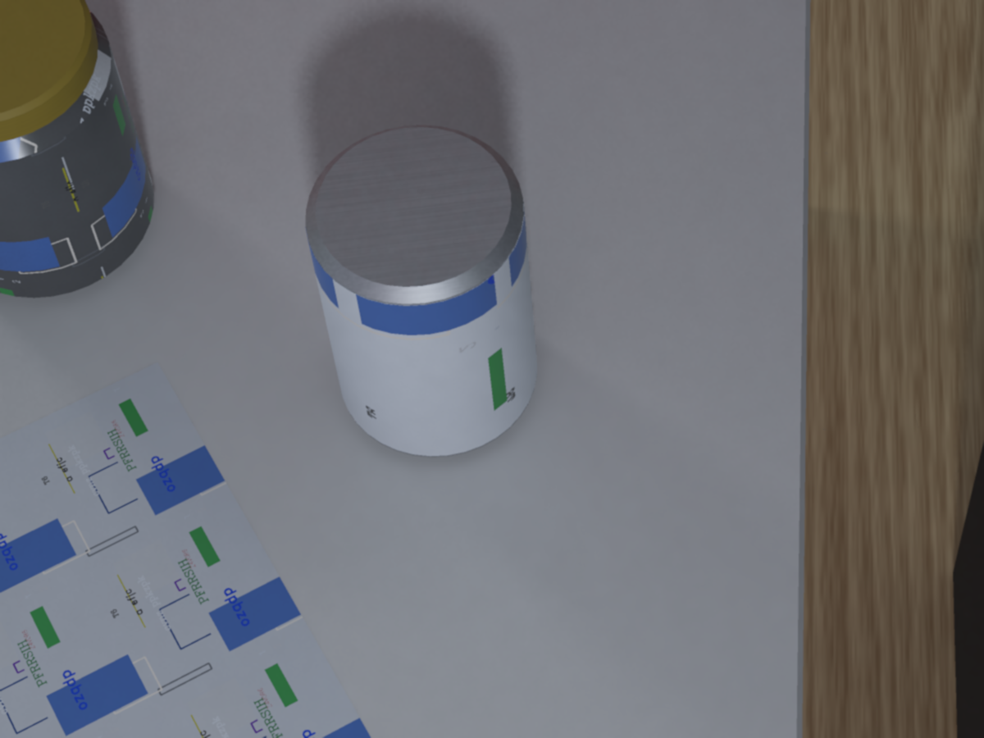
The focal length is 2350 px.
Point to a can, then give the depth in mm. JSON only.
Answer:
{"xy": [425, 288], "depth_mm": 771}

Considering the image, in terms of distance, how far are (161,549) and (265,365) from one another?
0.085 meters

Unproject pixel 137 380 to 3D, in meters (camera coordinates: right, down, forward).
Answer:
(-0.134, 0.004, 0.889)

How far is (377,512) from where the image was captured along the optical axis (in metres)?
0.853

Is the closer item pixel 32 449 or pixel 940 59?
pixel 32 449

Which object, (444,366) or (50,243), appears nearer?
(444,366)

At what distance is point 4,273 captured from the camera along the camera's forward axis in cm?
89.2

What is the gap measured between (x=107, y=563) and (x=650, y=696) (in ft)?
0.663

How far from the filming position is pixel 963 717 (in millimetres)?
1490

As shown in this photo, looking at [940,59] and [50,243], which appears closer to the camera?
[50,243]

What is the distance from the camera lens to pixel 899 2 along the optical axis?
1846 mm

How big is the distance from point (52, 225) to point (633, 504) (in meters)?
0.238

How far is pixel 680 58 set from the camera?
0.955 metres

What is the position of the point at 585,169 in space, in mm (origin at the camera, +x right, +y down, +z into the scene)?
(37, -79, 929)

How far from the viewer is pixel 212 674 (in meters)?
0.823

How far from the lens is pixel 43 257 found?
34.76 inches

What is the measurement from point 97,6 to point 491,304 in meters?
0.290

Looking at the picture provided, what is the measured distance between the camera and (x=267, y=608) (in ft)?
2.739
